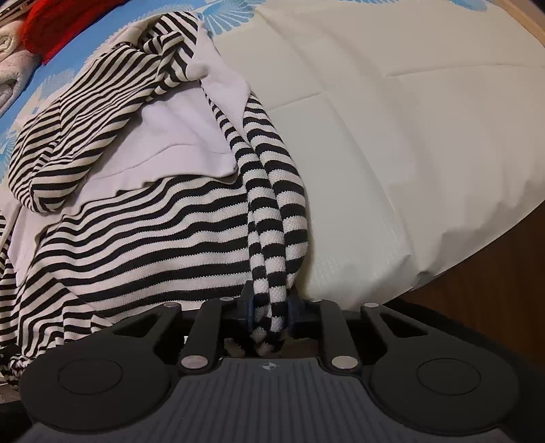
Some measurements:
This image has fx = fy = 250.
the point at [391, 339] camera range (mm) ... 63
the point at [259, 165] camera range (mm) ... 170
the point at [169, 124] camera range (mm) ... 228
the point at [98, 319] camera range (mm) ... 175
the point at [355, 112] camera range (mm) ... 211
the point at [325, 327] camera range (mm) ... 75
